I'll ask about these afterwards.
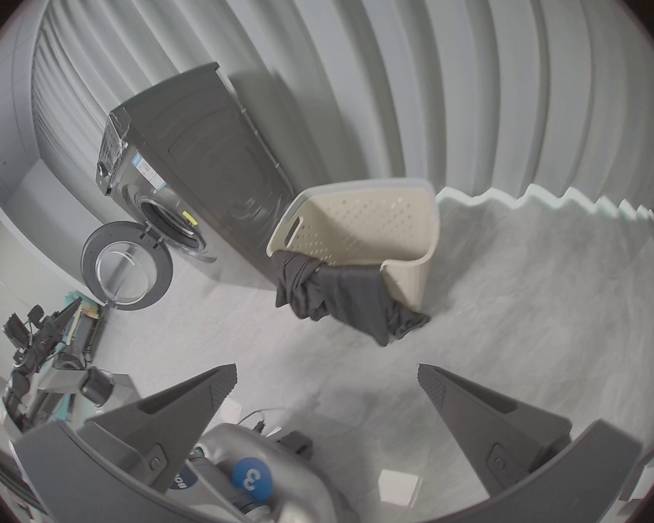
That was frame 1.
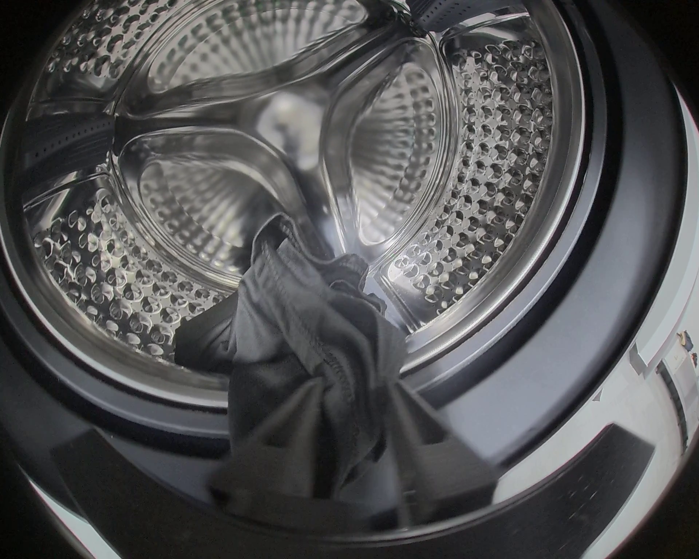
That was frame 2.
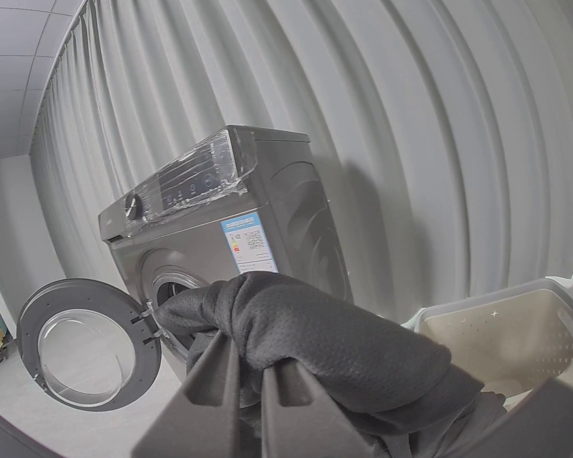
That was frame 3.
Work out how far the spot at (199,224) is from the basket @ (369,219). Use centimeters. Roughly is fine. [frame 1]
Approx. 52 centimeters

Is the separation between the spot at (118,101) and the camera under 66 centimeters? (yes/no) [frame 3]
No

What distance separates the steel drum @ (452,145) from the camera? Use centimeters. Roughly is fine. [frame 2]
Approx. 23 centimeters

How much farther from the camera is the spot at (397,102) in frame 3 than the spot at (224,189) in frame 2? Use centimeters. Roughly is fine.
43 centimeters

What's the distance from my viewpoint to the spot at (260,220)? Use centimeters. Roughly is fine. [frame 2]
Approx. 25 centimeters

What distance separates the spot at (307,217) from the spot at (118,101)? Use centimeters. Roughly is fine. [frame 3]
Approx. 142 centimeters

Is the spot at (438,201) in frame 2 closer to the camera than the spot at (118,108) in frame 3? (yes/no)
Yes

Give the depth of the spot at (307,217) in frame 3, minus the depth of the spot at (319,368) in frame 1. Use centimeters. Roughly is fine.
-14 centimeters

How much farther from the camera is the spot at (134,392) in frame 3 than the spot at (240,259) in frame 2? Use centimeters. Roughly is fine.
22 centimeters

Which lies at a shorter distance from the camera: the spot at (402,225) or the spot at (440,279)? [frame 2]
The spot at (440,279)

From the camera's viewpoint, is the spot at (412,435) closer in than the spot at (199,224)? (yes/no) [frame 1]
Yes

